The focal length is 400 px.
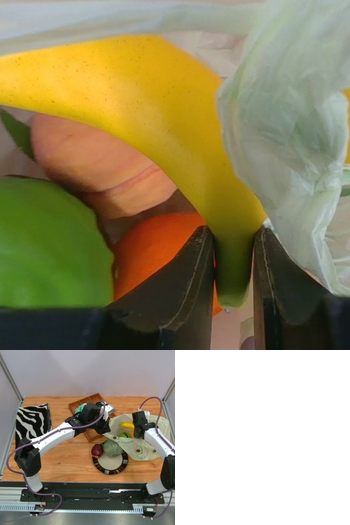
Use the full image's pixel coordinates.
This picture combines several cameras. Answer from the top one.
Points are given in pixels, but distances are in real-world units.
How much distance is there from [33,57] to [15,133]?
0.07 meters

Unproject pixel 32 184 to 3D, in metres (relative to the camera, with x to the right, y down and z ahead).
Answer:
(-0.054, 0.004, 0.165)

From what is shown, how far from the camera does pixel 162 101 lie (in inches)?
4.67

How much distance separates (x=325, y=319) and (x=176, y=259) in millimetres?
79

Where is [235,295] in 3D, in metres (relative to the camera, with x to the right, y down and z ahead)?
(0.021, 0.042, 0.136)

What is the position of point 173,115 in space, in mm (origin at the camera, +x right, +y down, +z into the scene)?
(0, -17, 119)

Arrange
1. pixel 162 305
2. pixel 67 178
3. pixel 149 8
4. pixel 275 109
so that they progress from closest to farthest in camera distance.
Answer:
1. pixel 162 305
2. pixel 275 109
3. pixel 149 8
4. pixel 67 178

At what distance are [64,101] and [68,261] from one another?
5.9cm

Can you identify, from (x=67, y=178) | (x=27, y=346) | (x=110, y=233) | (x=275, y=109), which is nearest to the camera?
(x=27, y=346)

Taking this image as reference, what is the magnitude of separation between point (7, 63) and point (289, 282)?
103mm

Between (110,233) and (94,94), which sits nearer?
(94,94)

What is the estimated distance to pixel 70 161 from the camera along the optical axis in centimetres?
16.8

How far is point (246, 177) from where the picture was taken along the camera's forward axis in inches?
4.72

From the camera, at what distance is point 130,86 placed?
0.391ft

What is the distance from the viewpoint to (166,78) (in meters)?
0.12

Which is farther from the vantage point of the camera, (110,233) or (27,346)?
(110,233)

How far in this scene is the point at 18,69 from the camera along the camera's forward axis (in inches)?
5.05

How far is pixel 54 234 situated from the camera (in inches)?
5.98

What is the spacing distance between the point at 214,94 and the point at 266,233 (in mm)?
47

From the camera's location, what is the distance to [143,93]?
11.9 cm

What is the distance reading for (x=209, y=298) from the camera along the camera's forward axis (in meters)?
0.11

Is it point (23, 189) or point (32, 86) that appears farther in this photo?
point (23, 189)
